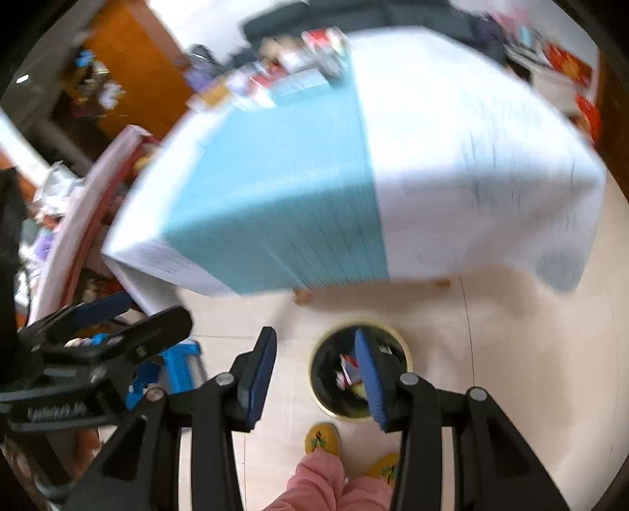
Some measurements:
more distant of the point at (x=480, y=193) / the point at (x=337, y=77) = the point at (x=337, y=77)
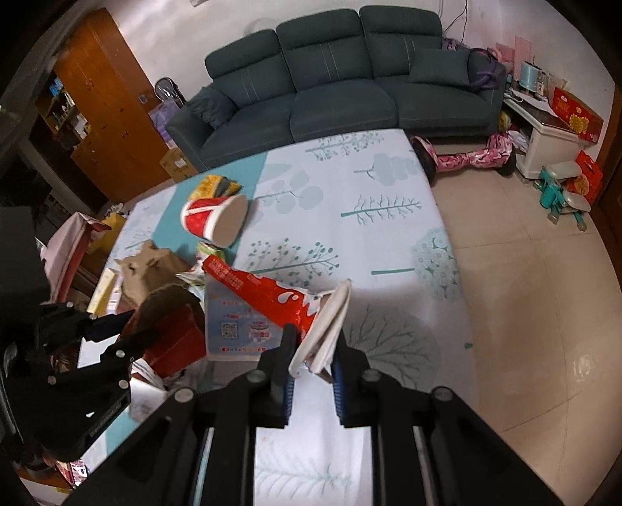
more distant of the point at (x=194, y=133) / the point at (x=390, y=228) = the point at (x=194, y=133)
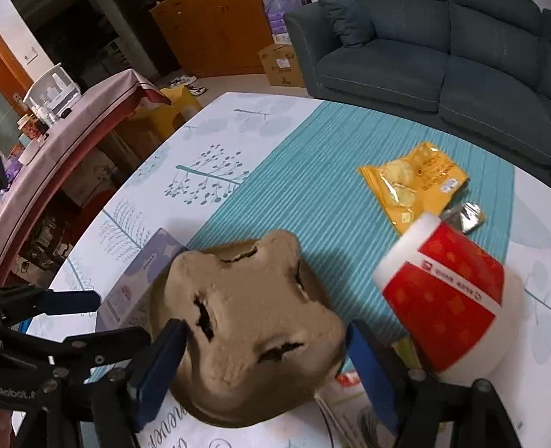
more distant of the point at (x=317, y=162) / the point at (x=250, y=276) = the point at (x=317, y=162)
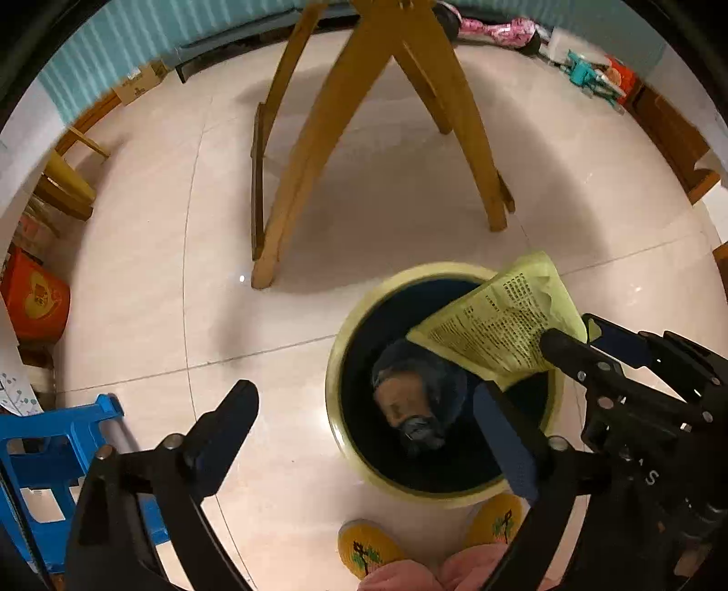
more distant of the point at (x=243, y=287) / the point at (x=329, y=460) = the point at (x=243, y=287)
